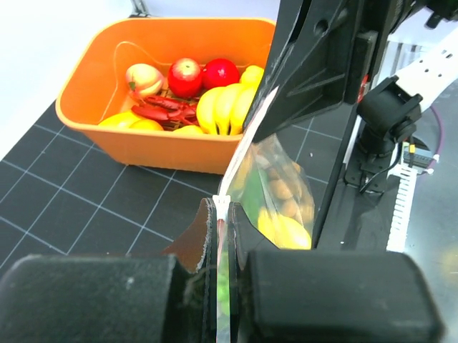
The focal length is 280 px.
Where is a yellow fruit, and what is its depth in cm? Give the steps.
Position in the image: (152, 124)
Edge pixels: (133, 123), (161, 125)
Apparent size = √((161 - 133)² + (125 - 123)²) = 28 px
Physical size ≈ 5.0 cm
Distance from the camera = focal length × physical size / apparent size = 280 × 5.0 / 28 = 50.0 cm
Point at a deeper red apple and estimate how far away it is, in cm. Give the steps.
Position in the image: (184, 71)
Edge pixels: (184, 58), (184, 97)
Apparent size = 97 - 58 = 39 px
Physical size ≈ 7.9 cm
Distance from the camera = focal length × physical size / apparent size = 280 × 7.9 / 39 = 56.7 cm
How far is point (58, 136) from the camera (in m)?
0.655
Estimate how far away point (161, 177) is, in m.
0.571
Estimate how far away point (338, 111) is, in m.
0.598
